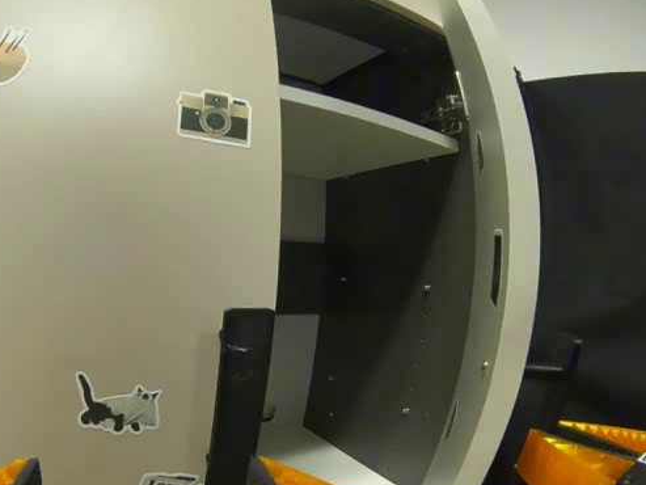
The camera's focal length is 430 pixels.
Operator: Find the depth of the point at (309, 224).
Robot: Looks like 24.4 inches.
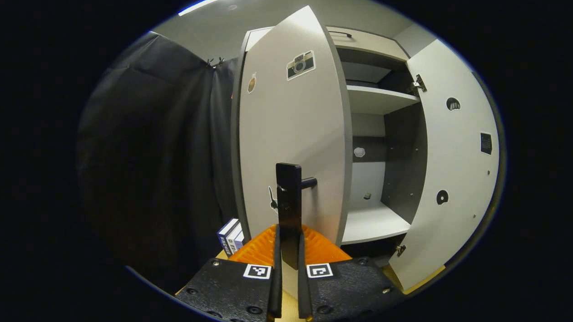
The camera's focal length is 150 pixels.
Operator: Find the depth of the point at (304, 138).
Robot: Looks like 5.6 inches.
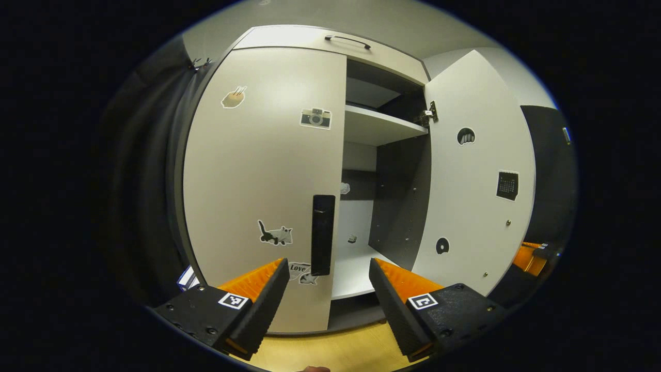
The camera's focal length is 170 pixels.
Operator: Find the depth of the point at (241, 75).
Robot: Looks like 7.2 inches.
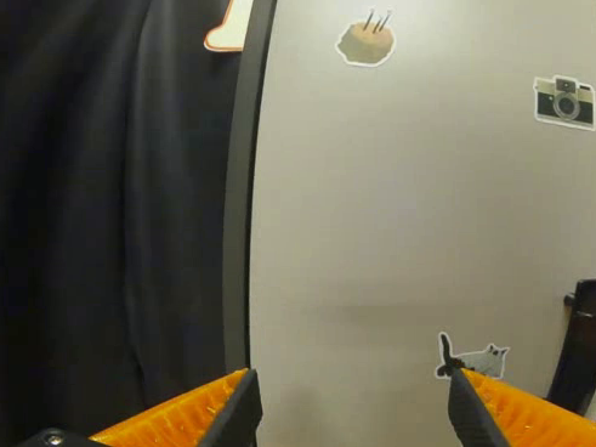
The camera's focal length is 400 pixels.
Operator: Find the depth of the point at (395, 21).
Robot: Looks like 8.4 inches.
